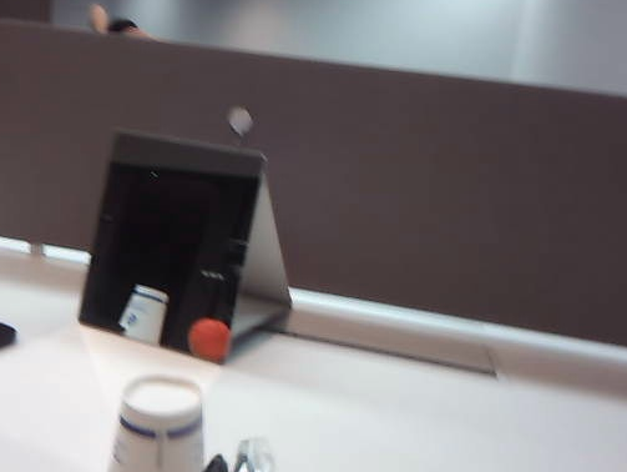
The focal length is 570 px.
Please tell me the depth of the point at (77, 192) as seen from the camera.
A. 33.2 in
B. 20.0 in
A.
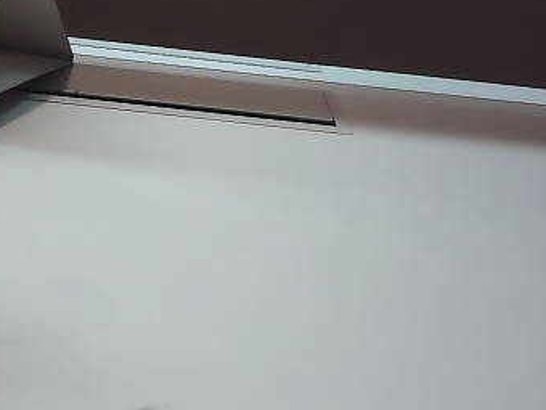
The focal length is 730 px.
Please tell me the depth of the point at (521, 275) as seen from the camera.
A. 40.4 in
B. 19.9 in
B.
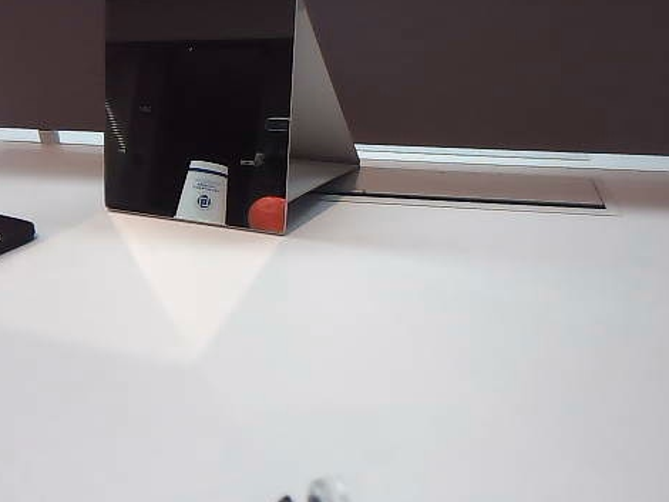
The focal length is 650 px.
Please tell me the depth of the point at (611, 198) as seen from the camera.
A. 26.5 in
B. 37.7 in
A.
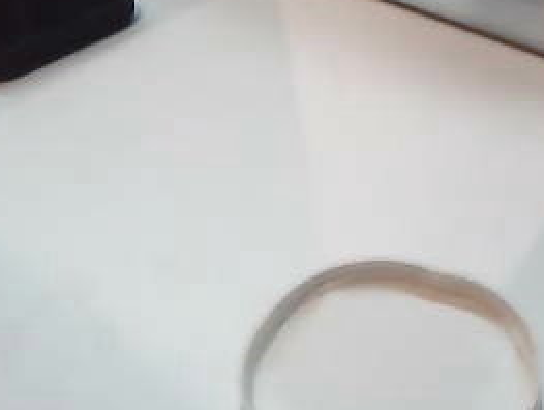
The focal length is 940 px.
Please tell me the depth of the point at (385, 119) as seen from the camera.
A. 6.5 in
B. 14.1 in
B.
